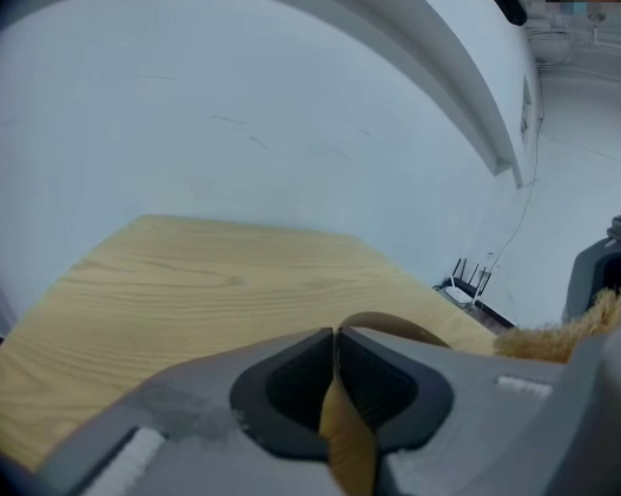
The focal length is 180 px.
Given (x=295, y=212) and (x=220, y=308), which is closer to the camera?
(x=220, y=308)

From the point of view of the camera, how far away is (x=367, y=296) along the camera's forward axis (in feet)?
0.844

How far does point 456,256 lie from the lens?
1054 mm

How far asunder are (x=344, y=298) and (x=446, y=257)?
1.112 meters

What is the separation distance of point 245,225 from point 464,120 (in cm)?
105.5

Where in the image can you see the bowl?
(388, 326)

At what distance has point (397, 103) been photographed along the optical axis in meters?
0.420

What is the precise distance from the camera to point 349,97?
37.4 cm

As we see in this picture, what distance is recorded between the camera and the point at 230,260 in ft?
0.871

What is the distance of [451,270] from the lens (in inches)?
44.36

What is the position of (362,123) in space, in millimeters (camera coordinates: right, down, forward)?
(141, -354, 421)

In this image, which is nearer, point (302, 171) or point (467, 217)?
point (302, 171)

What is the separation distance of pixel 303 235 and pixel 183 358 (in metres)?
0.369

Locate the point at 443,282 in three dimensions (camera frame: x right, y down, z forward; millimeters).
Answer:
(1017, 280, 1152)

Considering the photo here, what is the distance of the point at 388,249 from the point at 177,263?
691mm

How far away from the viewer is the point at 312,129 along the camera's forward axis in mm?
390

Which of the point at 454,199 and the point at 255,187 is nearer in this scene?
the point at 255,187

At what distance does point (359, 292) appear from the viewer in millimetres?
264
